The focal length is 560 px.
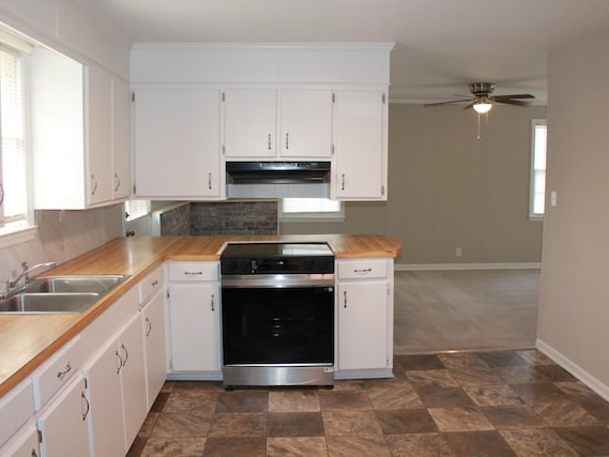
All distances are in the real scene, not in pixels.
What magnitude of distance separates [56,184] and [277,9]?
5.02 ft

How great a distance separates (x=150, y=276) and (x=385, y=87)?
215 centimetres

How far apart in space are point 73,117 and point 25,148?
29 centimetres

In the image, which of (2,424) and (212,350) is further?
(212,350)

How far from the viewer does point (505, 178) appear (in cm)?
782

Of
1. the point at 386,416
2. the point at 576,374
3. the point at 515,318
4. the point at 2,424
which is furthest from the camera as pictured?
the point at 515,318

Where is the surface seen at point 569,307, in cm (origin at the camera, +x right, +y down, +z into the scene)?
(191, 57, 402)

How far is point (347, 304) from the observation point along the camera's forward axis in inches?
147

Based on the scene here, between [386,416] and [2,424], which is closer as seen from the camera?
[2,424]

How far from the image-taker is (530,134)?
7.79 m

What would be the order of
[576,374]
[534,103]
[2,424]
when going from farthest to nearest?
[534,103] → [576,374] → [2,424]

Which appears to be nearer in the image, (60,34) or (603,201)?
(60,34)

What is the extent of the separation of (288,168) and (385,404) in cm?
176

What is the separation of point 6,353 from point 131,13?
7.04 feet

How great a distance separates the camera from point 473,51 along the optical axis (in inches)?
168

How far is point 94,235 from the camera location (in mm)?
3777

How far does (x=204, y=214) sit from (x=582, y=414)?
16.7 feet

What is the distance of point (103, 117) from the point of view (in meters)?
3.35

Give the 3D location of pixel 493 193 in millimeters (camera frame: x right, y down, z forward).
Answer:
(2653, -495, 7824)

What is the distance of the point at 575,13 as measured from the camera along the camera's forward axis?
3.18 metres

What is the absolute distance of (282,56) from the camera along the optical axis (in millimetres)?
3996

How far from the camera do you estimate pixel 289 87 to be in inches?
158

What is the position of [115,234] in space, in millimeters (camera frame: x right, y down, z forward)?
(-1427, 48, 4199)
